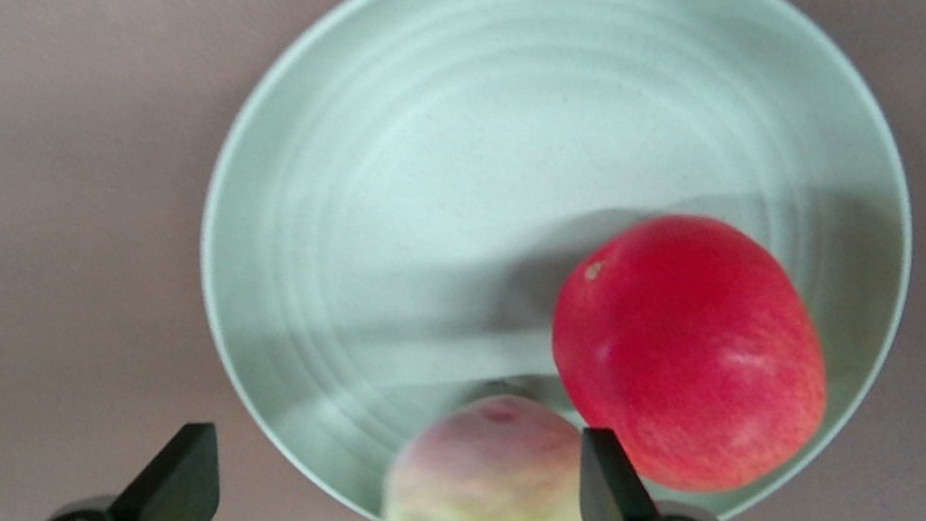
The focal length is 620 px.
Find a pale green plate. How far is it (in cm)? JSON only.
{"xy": [409, 214], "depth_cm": 21.7}
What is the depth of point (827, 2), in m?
0.188
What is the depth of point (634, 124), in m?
0.202
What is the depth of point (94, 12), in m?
0.204
